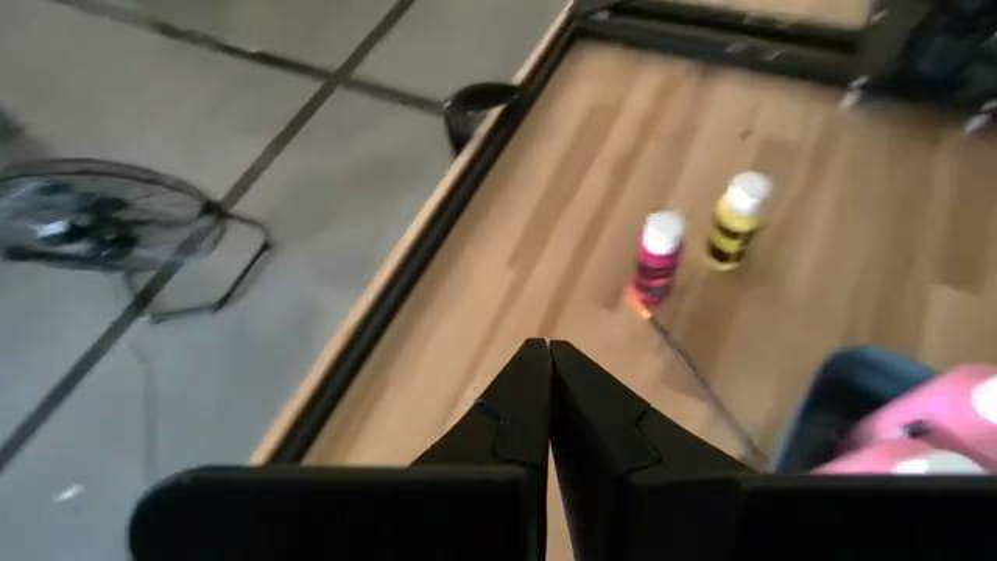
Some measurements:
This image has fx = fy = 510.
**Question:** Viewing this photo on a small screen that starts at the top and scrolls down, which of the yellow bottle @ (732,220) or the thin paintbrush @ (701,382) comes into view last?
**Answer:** the thin paintbrush

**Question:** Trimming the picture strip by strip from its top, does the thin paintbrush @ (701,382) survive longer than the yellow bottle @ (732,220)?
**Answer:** yes

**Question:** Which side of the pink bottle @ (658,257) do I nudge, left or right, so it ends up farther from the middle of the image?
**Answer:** left

